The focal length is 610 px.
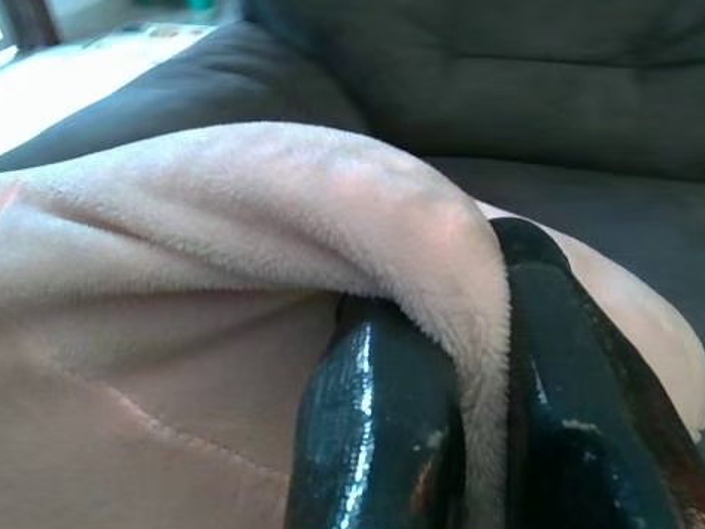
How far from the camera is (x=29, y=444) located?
10.2cm

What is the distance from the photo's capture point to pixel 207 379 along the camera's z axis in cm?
9.3

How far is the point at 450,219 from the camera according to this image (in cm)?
6.7

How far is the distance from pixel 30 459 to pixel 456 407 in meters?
0.080

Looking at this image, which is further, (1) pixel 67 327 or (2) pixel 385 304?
(1) pixel 67 327

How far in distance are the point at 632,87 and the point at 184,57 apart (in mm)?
557

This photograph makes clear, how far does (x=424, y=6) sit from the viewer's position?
75.0cm

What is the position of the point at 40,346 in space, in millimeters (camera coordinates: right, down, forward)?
(-50, 13, 98)

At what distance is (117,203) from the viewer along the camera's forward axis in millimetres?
88

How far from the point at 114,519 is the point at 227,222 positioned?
5.7 cm

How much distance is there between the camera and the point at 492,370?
61 millimetres

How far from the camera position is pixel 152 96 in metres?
0.619

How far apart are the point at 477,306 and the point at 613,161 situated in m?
0.783

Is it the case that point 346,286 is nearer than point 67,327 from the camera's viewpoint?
Yes

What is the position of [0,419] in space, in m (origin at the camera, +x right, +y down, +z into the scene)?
(-0.059, 0.026, 0.102)

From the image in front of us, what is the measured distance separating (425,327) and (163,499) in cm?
6.1

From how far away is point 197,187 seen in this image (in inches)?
3.17

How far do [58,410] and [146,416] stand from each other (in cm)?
1.6

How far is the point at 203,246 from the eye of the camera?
0.259 feet

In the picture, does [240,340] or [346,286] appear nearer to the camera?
[346,286]

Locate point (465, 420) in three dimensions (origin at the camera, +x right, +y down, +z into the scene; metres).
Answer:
(0.012, 0.016, 0.062)
